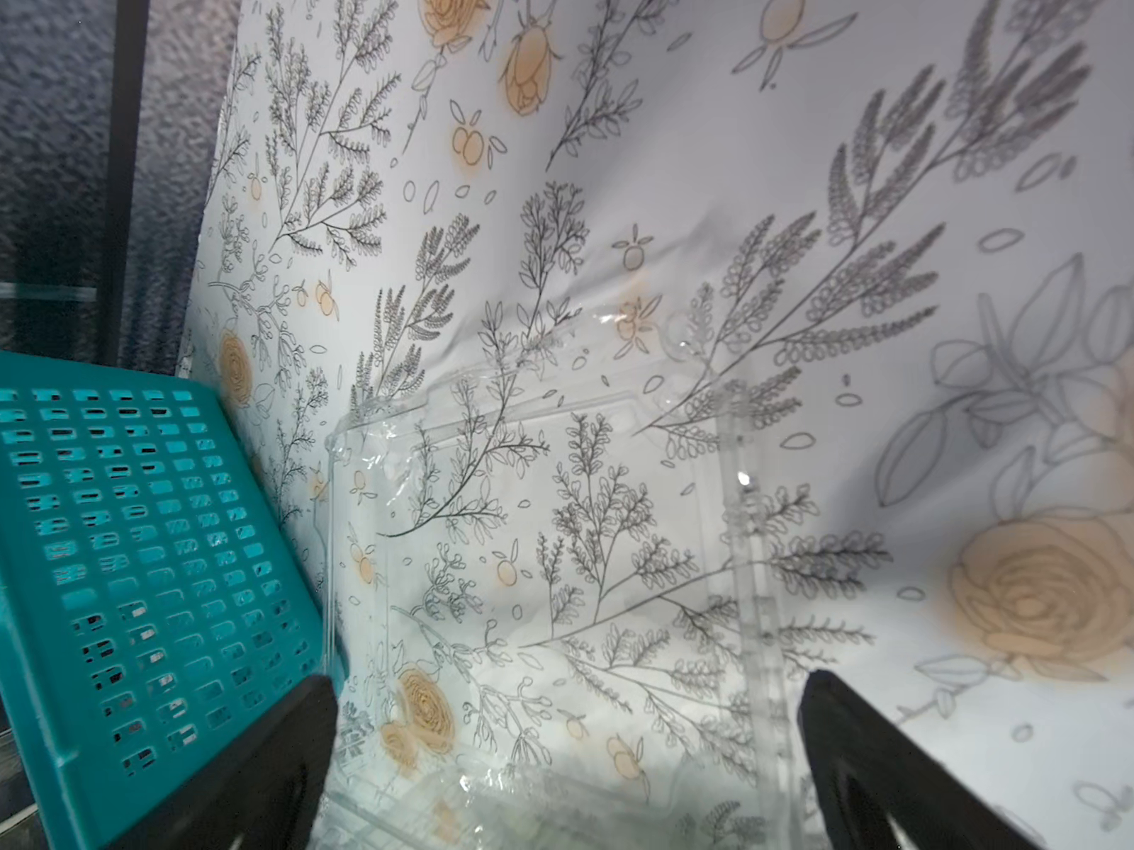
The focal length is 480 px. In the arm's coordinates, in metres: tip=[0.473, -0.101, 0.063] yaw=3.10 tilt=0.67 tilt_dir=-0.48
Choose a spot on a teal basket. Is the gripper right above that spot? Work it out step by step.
Teal basket: pixel (118, 560)
Going straight down, the gripper lands at: (667, 591)
Error right in the image ≈ -0.213 m
Error up in the image ≈ -0.023 m, ignoring height (the point only appears above the landing spot because of the viewpoint)
Image right, in the arm's axes = (cos(yaw), sin(yaw)) = (cos(3.10), sin(3.10)) = (-0.999, 0.042)
Image up, in the arm's axes = (-sin(yaw), cos(yaw)) = (-0.042, -0.999)
Move = error right × image right + error up × image up = -0.213 × (-0.999, 0.042) + (-0.023) × (-0.042, -0.999) = (0.214, 0.014) m
New position = tip + move = (0.473, -0.101) + (0.214, 0.014) = (0.687, -0.087) m
Length of the move = √(0.214² + 0.014²) = 0.214 m
Lined up (within 0.02 m)? 0.214 ≥ 0.02, so no
